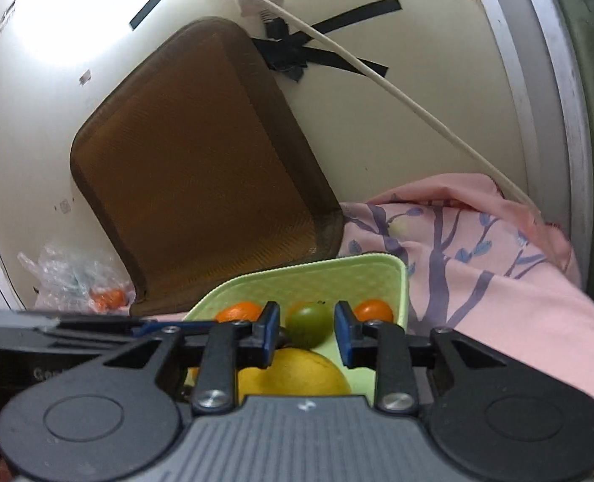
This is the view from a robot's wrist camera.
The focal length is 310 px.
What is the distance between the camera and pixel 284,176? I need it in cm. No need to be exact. ~38 cm.
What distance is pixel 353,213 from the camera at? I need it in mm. ~372 mm.
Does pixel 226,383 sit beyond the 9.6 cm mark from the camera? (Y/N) N.
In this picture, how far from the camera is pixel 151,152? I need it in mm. ~398 mm.
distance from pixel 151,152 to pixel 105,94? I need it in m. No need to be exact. ~0.15 m.
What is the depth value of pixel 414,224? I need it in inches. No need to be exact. ~13 in.
